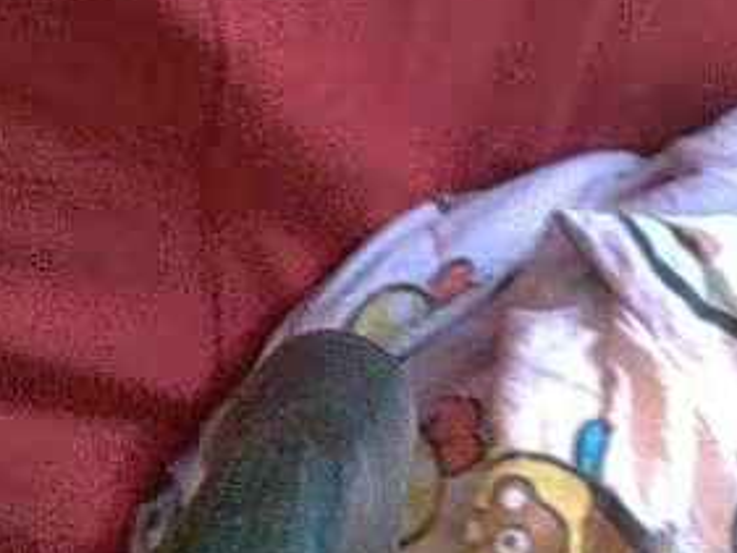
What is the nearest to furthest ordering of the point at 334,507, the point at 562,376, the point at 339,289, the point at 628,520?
the point at 334,507
the point at 628,520
the point at 562,376
the point at 339,289

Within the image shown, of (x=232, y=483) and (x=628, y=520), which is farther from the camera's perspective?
(x=628, y=520)

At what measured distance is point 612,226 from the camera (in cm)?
52.6

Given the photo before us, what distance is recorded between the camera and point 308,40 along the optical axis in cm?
43.2

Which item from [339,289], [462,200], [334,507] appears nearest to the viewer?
[334,507]

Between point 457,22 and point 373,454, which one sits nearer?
point 373,454

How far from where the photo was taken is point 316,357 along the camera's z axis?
97 millimetres

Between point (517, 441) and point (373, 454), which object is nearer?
point (373, 454)

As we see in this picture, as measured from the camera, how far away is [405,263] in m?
0.582

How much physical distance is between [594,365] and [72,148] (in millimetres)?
244

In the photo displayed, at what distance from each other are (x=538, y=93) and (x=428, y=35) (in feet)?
0.447

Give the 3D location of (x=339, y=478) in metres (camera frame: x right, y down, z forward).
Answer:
(-0.002, 0.014, 0.075)

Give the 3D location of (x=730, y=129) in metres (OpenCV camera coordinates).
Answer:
(0.228, -0.094, 0.653)

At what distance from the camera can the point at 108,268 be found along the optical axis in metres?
0.454

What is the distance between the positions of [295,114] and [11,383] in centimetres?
15.8

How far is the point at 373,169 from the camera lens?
0.550 m

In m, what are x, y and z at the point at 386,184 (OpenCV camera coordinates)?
(0.010, -0.048, 0.575)

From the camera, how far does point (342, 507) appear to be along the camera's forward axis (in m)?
0.072

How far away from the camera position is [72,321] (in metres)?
0.454

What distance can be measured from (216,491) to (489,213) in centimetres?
54.5

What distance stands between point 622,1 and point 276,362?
1.742 feet

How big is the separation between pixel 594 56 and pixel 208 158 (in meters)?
0.265

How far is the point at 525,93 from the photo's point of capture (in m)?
0.606
